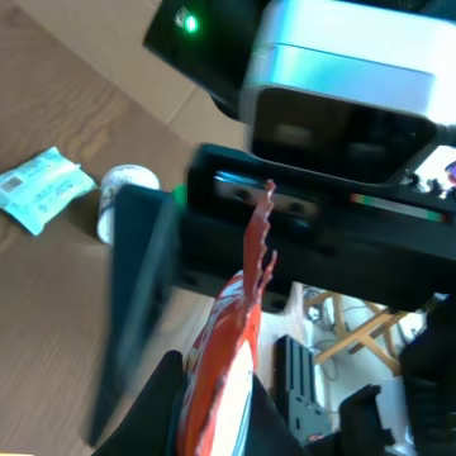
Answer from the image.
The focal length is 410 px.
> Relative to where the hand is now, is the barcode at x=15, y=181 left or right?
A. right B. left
B. left
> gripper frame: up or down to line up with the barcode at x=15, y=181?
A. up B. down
B. down
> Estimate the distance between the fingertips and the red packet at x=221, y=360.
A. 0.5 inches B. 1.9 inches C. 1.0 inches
C. 1.0 inches
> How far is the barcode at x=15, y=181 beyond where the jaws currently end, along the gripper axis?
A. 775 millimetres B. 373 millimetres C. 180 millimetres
B. 373 millimetres
